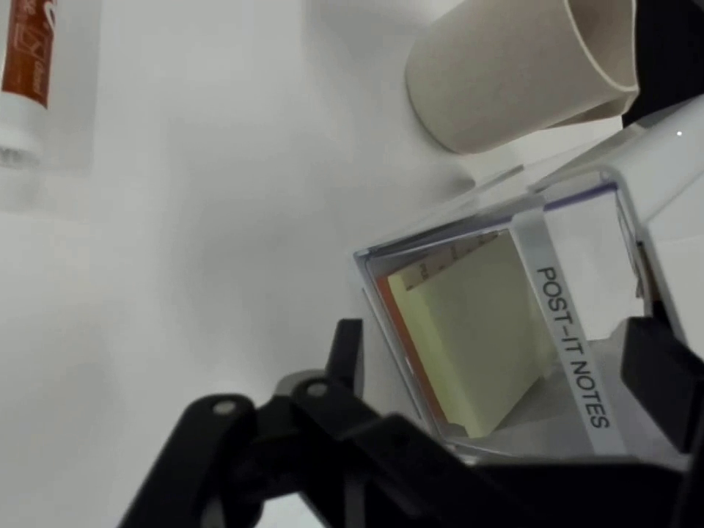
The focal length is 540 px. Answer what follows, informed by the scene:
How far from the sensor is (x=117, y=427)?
19.0cm

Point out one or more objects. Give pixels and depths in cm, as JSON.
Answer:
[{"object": "packaged tube", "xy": [14, 88], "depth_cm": 17.1}, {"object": "strip label", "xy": [565, 331], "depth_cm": 18.8}]

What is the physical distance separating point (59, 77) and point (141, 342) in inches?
3.80

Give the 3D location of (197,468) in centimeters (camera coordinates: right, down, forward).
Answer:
(-2.6, 3.5, 9.5)

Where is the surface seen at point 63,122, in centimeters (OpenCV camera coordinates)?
(-9.9, -4.9, 19.5)

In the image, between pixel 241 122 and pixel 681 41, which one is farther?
pixel 681 41

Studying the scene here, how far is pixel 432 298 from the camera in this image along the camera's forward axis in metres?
0.24

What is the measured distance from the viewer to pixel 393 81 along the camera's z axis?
11.66 inches

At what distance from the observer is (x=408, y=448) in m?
0.09

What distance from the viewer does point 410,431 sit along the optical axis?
0.10 meters

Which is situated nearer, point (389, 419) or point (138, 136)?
point (389, 419)

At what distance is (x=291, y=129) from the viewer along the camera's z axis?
25.2 centimetres

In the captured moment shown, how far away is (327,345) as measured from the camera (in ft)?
0.80

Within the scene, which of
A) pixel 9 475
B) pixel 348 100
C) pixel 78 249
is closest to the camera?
pixel 9 475

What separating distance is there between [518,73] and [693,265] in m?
0.13

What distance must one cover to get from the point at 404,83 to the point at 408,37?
0.03 m

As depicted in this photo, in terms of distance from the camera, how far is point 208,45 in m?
0.23

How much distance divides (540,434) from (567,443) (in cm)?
1.7
